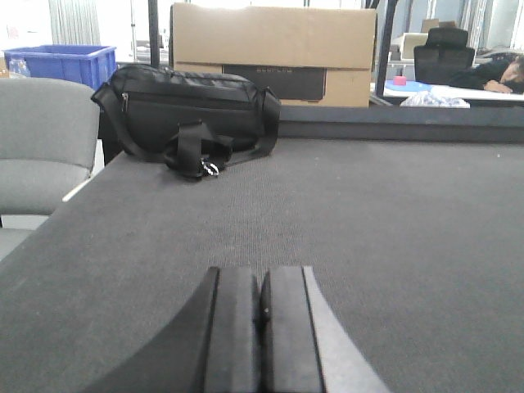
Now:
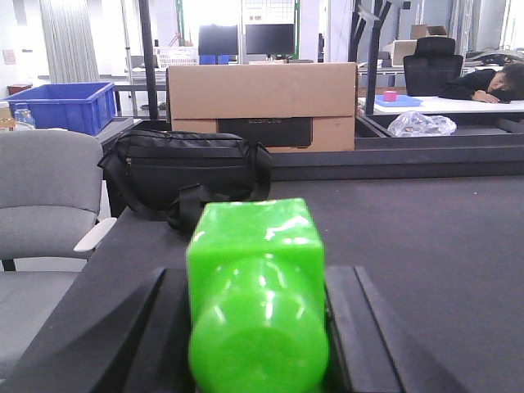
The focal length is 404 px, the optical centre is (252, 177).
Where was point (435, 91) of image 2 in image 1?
[445, 80]
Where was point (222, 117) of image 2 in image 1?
[228, 62]
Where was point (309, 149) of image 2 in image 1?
[320, 103]
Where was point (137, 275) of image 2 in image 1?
[127, 204]
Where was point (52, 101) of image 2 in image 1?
[50, 55]
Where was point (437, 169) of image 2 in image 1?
[457, 132]
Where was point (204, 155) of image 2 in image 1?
[207, 96]
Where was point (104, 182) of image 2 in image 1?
[100, 141]
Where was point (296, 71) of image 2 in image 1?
[311, 15]
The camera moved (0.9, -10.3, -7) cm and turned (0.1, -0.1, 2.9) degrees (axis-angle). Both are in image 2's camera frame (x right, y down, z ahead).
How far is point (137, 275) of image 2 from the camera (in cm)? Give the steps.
In image 1: (127, 204)
Lens distortion: small
Without the rotation = (127, 204) rotated by (-0.1, 0.1, -2.9) degrees = (129, 211)
Disparity in y = 211 - 275 = -64 px
Pixels from centre = 211 - 177 = 34 px
Depth = (focal length × move down - pixels from centre × move ahead) / disparity = (404 × (-10.3) - 34 × (-7)) / (-64) = (-4161.2 - (-238)) / (-64) = -3923.2 / (-64) = 61.3 cm
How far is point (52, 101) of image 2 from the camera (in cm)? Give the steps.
In image 1: (50, 55)
Lens distortion: small
Without the rotation = (50, 55) rotated by (-0.1, 0.1, -2.9) degrees = (45, 66)
Disparity in y = 66 - 101 = -35 px
Pixels from centre = 66 - 177 = -111 px
Depth = (focal length × move down - pixels from centre × move ahead) / disparity = (404 × (-10.3) - (-111) × (-7)) / (-35) = (-4161.2 - 777) / (-35) = -4938.2 / (-35) = 141.1 cm
